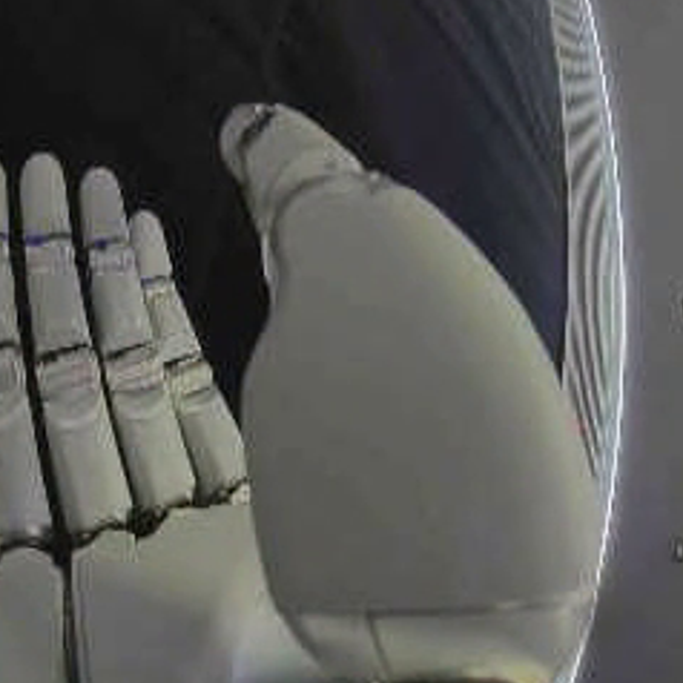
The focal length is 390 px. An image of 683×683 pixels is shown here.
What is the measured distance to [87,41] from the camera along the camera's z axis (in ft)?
1.270

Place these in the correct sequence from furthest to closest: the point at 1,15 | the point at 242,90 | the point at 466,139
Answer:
the point at 466,139
the point at 242,90
the point at 1,15

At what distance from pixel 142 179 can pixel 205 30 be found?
0.239 meters

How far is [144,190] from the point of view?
0.466 meters

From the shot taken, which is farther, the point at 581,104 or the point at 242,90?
the point at 581,104

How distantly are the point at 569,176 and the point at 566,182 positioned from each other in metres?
0.028

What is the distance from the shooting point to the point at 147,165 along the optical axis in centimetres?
46.7

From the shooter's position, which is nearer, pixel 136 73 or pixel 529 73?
pixel 136 73

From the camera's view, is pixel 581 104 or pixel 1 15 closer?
pixel 1 15

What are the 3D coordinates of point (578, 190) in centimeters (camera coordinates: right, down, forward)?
(109.3, -50.0, 154.3)

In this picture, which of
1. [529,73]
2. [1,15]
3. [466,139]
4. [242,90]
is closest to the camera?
[1,15]

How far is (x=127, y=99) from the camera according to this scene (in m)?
0.438

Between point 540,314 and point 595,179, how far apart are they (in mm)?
675

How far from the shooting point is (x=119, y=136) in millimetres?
435

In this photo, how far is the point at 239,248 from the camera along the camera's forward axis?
569mm

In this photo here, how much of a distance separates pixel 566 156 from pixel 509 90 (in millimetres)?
563

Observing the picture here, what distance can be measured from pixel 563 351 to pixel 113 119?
65.40 inches

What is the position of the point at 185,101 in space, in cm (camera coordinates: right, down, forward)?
(-23.1, -28.9, 49.7)

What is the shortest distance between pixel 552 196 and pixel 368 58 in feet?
3.517

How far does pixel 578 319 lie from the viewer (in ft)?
4.861

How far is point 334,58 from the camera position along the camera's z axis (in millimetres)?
694

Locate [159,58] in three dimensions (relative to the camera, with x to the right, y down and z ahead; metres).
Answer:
(-0.265, -0.338, 0.463)

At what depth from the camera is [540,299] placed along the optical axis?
1.337 meters
